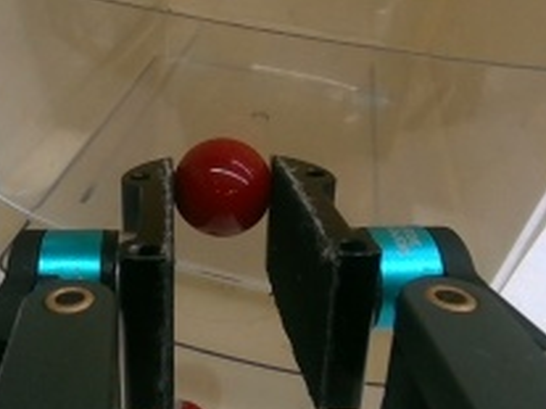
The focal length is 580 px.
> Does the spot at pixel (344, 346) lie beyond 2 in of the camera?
Yep.
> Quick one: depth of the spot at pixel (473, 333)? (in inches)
2.6 in.
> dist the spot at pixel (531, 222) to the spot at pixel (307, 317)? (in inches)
2.3 in.
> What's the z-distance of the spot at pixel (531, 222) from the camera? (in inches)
4.8 in.
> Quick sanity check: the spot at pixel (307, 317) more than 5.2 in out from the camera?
Nope.
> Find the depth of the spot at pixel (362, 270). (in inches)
3.0 in.
